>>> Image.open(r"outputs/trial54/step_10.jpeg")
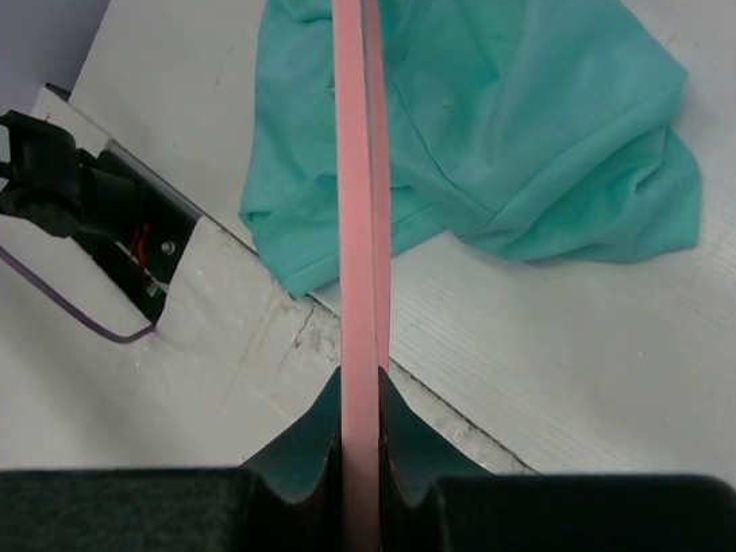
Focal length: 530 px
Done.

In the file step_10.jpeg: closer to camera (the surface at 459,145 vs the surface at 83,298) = surface at 459,145
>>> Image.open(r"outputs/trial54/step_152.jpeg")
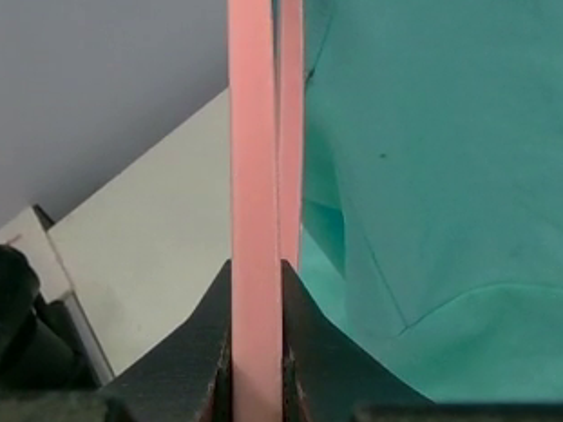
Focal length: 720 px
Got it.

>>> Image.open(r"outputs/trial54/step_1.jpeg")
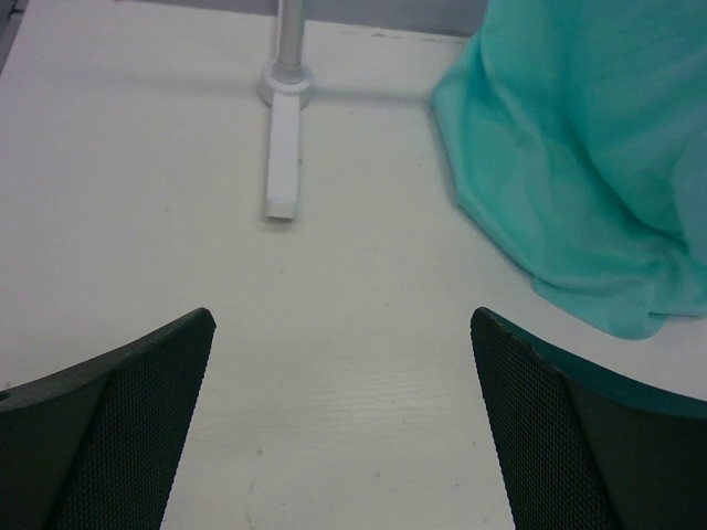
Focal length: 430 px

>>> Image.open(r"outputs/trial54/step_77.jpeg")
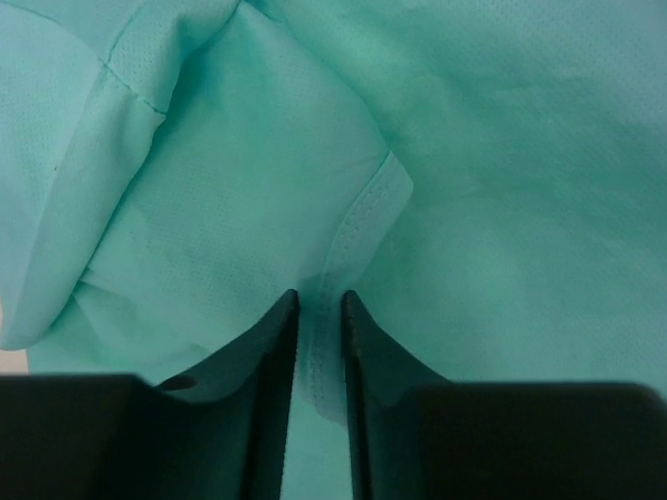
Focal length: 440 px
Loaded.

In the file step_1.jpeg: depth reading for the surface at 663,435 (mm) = 62
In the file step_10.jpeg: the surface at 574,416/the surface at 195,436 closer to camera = surface at 574,416
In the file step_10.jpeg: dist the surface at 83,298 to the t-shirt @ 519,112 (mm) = 519
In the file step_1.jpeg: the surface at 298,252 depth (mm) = 410
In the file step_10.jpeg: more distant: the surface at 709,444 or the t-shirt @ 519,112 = t-shirt @ 519,112
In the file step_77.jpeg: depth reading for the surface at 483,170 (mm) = 135
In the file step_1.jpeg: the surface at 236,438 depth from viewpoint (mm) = 328
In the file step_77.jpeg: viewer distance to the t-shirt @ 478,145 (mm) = 131
